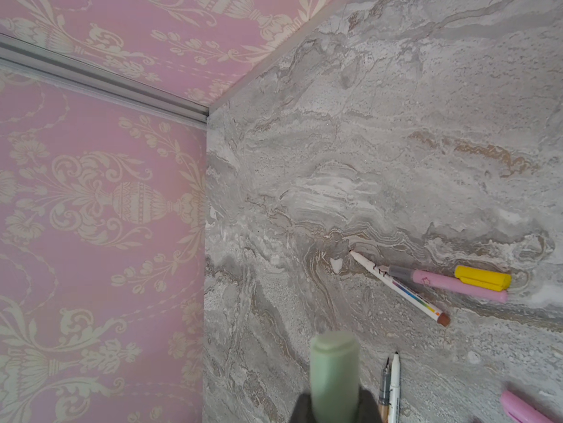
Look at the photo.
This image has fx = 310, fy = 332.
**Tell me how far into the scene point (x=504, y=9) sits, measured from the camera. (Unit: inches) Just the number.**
9.8

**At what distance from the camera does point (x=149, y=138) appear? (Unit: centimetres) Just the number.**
73.0

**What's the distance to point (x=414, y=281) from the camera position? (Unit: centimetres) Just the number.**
27.9

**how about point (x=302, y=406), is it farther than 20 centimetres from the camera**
nope

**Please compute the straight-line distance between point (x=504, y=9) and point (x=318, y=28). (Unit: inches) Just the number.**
10.1

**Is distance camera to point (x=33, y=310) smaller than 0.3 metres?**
nope

